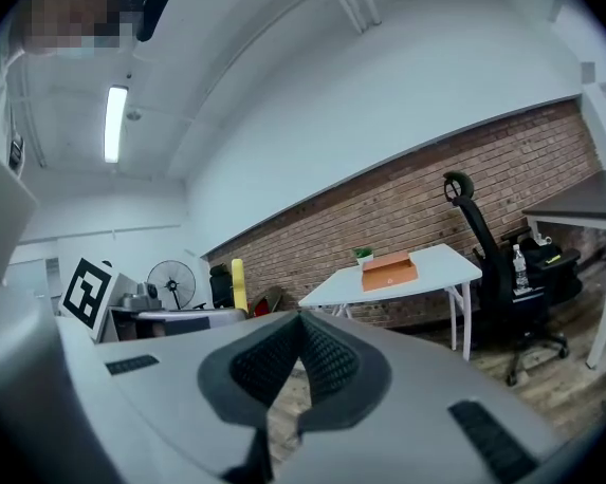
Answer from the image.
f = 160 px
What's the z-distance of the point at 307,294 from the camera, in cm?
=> 171.5 centimeters
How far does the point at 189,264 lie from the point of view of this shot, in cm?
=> 274.6 centimeters
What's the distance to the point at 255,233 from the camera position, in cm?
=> 204.1 centimeters
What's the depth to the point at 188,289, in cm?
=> 235.8 centimeters
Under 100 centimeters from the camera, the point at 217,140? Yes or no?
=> no
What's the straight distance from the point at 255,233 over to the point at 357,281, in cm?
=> 154.0 centimeters
